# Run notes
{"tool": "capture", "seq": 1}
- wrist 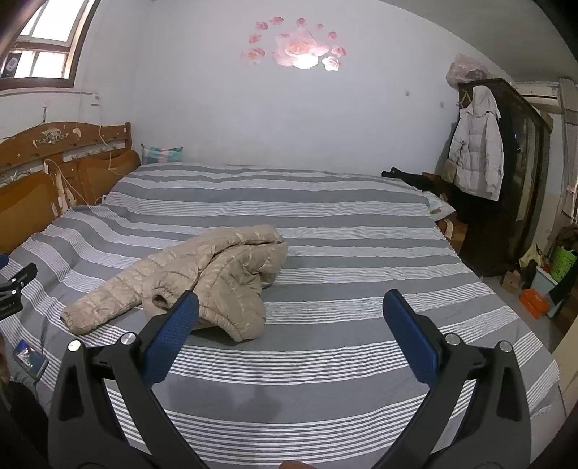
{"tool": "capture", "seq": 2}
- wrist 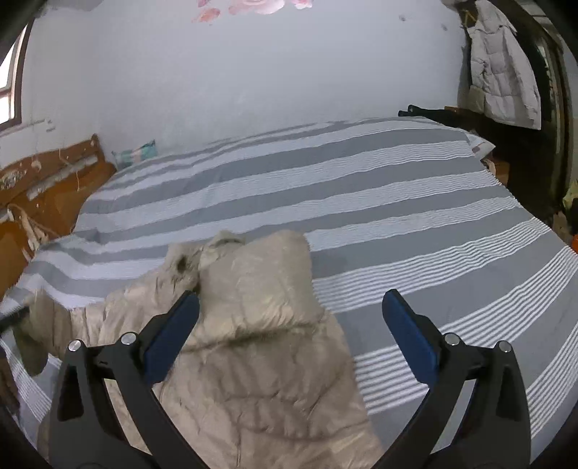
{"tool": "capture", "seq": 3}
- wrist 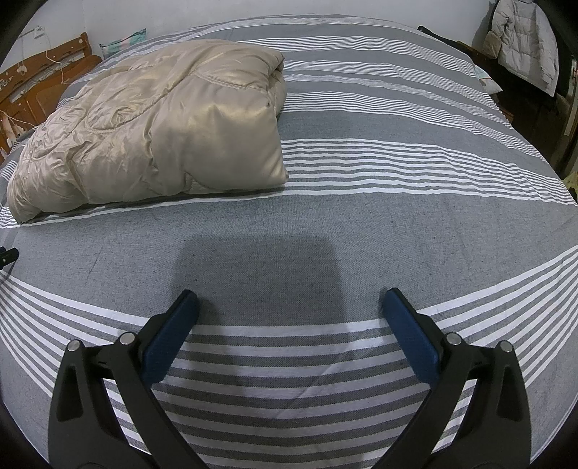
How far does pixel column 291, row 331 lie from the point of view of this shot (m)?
0.10
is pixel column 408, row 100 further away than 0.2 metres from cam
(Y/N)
Y
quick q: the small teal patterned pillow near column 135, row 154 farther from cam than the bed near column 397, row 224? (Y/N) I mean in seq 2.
Y
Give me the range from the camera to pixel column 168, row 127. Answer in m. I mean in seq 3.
0.11
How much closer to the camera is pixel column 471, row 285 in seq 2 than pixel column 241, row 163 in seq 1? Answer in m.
1.44
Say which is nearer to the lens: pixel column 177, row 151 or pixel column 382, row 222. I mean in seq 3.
pixel column 177, row 151
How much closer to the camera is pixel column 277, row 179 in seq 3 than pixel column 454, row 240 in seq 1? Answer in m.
1.39
